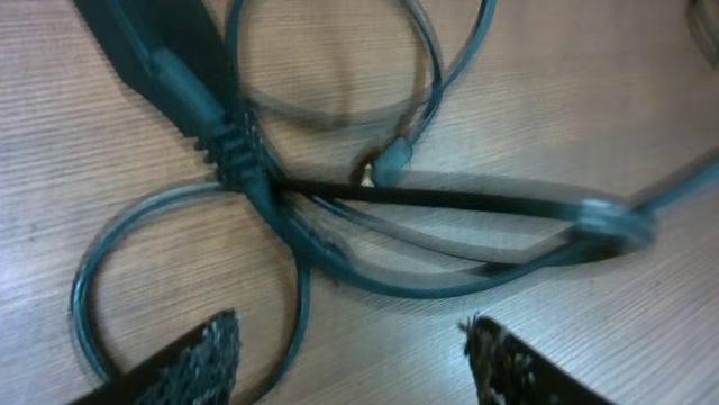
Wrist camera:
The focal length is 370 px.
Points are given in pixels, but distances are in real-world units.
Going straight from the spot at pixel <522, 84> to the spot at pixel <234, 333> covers nine inches.
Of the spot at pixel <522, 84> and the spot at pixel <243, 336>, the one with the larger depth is the spot at pixel <522, 84>.
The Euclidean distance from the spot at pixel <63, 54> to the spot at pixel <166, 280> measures four inches.
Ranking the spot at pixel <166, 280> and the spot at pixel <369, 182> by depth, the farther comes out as the spot at pixel <369, 182>.
